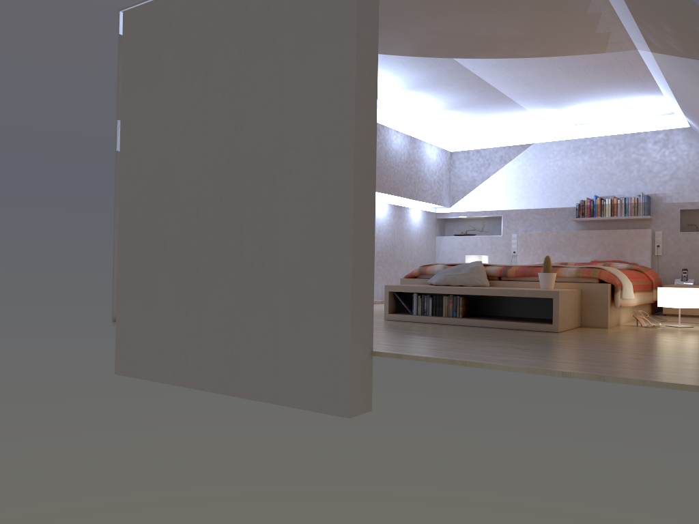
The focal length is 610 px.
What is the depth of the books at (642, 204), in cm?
737.7
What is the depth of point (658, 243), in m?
7.348
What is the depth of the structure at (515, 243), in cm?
838.2
